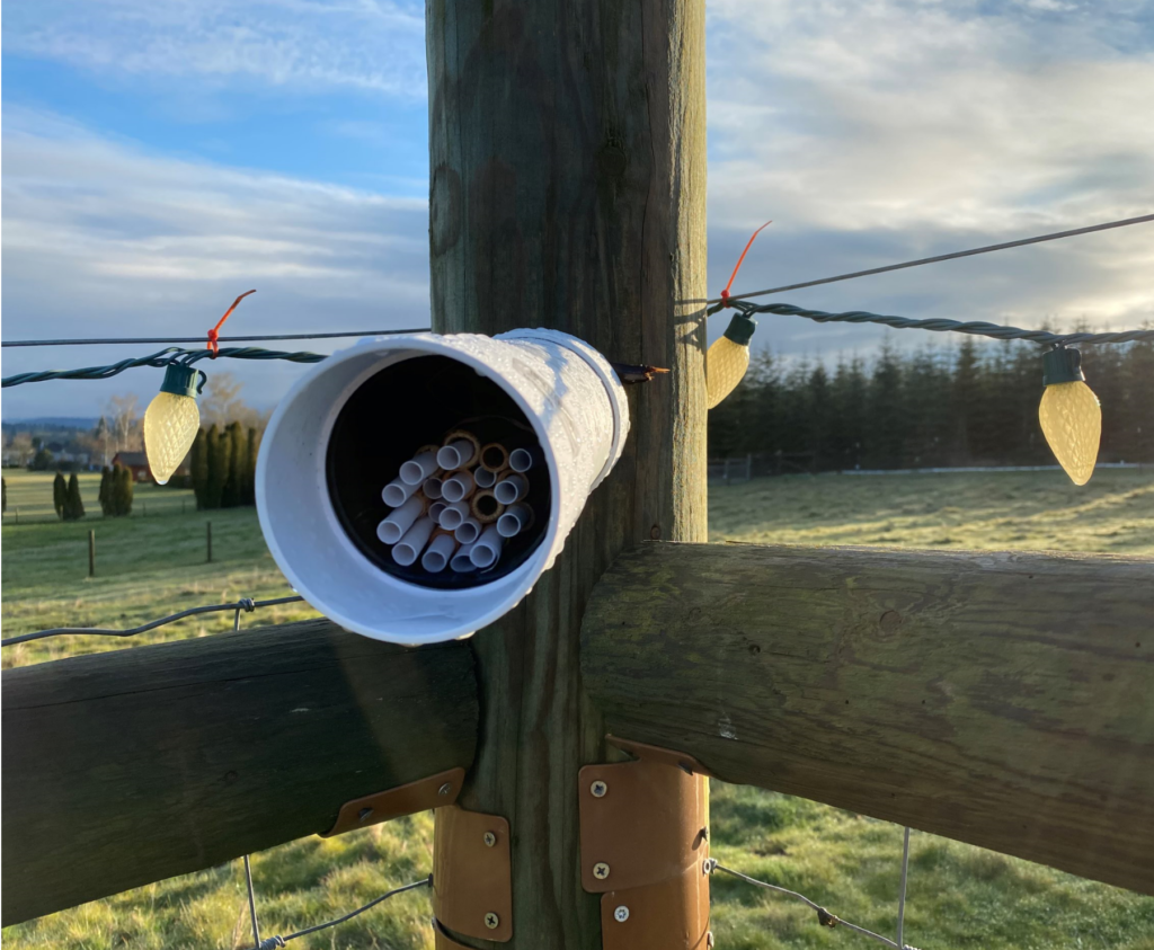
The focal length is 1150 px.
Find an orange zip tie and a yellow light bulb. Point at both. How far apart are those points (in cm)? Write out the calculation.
Orange zip tie: pixel (737, 267), depth ≈ 67.9 cm
Yellow light bulb: pixel (1070, 415), depth ≈ 64.2 cm
Offset across the image ≈ 20.2 cm
Depth offset = 67.9 - 64.2 = 3.7 cm
Distance = √(offset across the image² + depth offset²) = √(20.2² + 3.7²) = 20.5 cm
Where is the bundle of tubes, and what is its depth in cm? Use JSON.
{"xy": [458, 505], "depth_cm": 48.9}
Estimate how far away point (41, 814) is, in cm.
46.7
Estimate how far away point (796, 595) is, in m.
0.511
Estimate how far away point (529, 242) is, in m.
0.572
